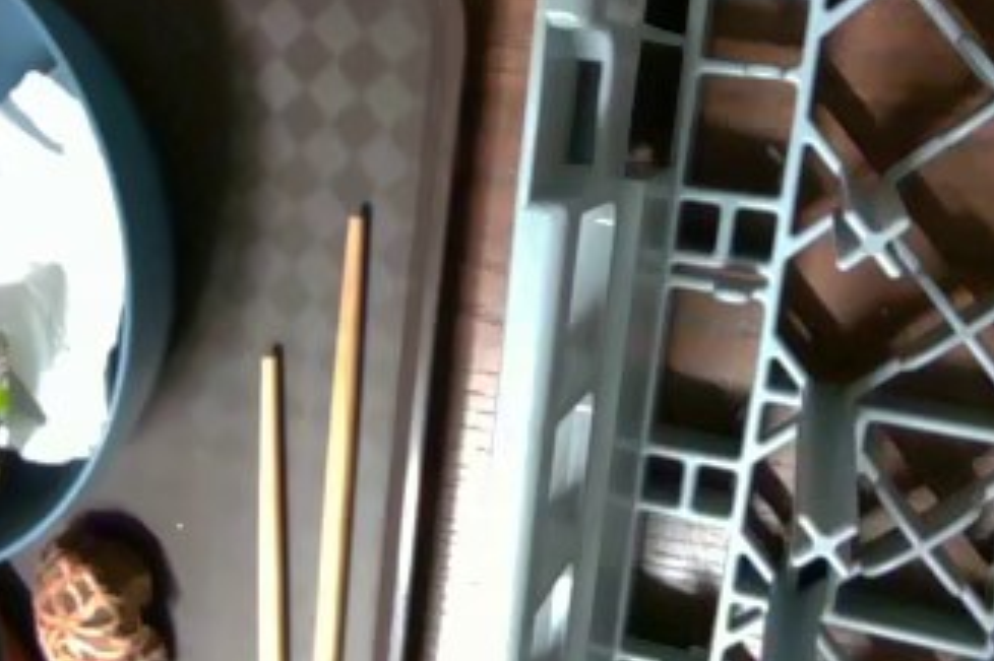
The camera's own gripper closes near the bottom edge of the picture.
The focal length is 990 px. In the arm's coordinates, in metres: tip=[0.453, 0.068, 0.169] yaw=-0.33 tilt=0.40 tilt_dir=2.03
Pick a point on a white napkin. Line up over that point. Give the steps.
White napkin: pixel (16, 184)
Going straight down, the gripper lands at: (716, 319)
Gap right in the picture ≈ -0.197 m
Gap up in the picture ≈ 0.032 m
Picture right, in the arm's axes = (cos(yaw), sin(yaw)) = (cos(-0.33), sin(-0.33)) = (0.946, -0.324)
Picture up, in the arm's axes = (-sin(yaw), cos(yaw)) = (0.324, 0.946)
Move = gap right × picture right + gap up × picture up = -0.197 × (0.946, -0.324) + 0.032 × (0.324, 0.946) = (-0.176, 0.094) m
Target = tip + move = (0.453, 0.068) + (-0.176, 0.094) = (0.277, 0.162) m
Distance to move = √((-0.176)² + 0.094²) = 0.200 m
Already lined up (within 0.02 m)? 0.200 ≥ 0.02, so no
